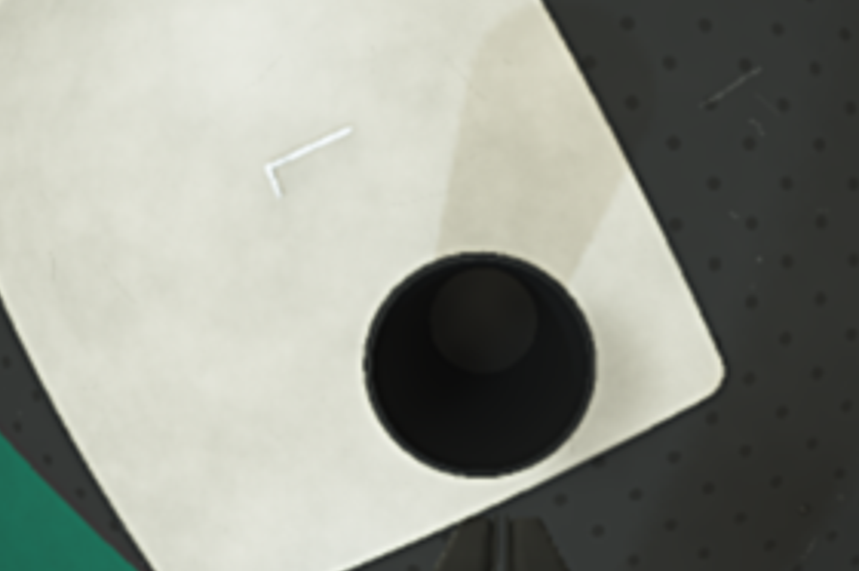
- What is the remaining forward travel for the fingers to reach the hex key?
- Around 24.9 cm to go.
- relative position of the point at (673, 38) wrt fingertips in gripper coords
- Head 8.5 cm right, 12.8 cm up and 25.6 cm forward.
- The cup sideways from the fingers: how far?
- Around 1.1 cm left.
- gripper to the point at (170, 72) move?? left right up down fwd back
- It's 17.4 cm left, 11.7 cm up and 25.1 cm forward.
